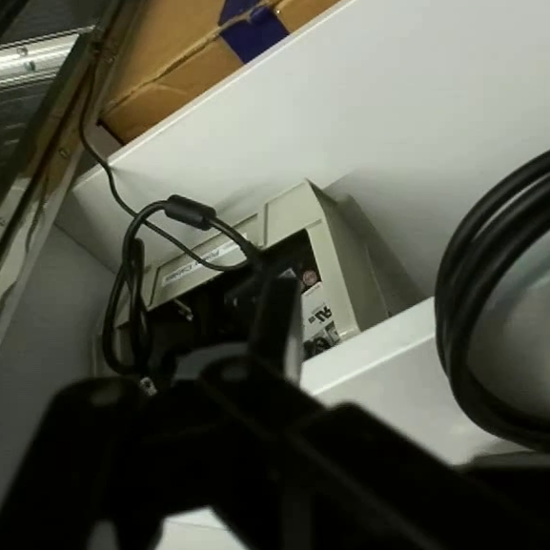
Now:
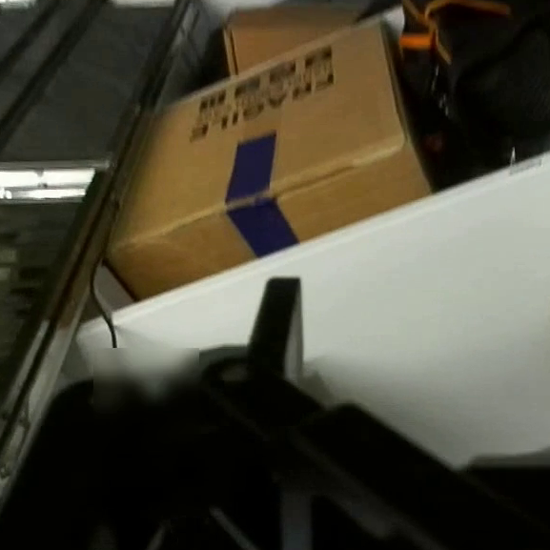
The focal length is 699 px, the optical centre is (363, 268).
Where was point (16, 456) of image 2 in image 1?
[12, 301]
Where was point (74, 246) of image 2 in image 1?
[56, 103]
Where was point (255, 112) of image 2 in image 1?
out of view
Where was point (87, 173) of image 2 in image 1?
[71, 39]
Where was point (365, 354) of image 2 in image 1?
[405, 167]
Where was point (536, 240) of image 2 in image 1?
out of view
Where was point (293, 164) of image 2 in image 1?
out of view
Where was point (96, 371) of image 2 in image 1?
[110, 237]
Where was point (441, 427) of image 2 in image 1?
hidden
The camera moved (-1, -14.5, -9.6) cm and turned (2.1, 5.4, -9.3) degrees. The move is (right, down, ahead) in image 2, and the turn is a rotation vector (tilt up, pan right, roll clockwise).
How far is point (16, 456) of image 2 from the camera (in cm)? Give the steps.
In image 1: (12, 301)
Lens distortion: small
Corrected for the turn = (12, 301) rotated by (-2.1, -5.4, 9.3) degrees = (-78, 263)
Shift in y = 263 - 456 = -193 px
Pixels from centre = 263 - 268 = -5 px
Depth = (focal length × move down - pixels from centre × move ahead) / shift = (699 × (-14.5) - (-5) × (-9.6)) / (-193) = (-10135.5 - 48) / (-193) = -10183.5 / (-193) = 52.8 cm
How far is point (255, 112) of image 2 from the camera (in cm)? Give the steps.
In image 1: out of view, so can't triangulate
Estimated depth ≈ 83.8 cm
